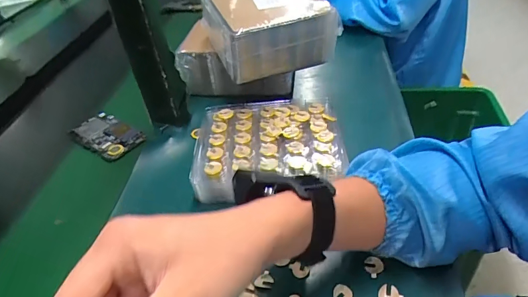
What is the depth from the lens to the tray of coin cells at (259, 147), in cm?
46.7
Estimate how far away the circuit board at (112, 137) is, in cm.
57.0
